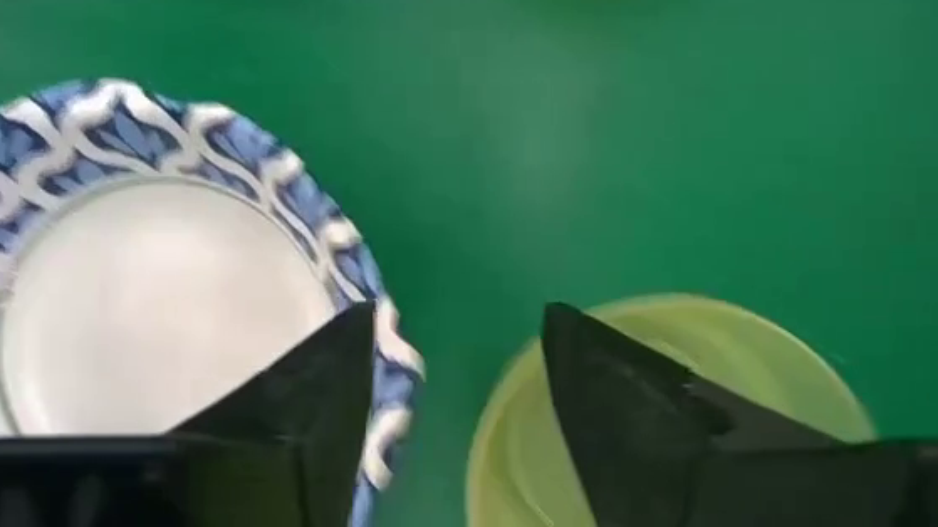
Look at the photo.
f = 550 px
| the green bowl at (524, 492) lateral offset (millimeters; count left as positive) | -29 |
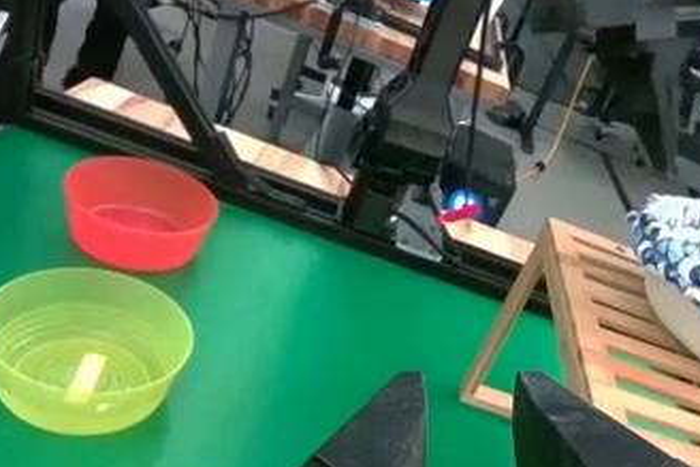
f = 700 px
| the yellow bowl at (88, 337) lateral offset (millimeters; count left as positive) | +235 |
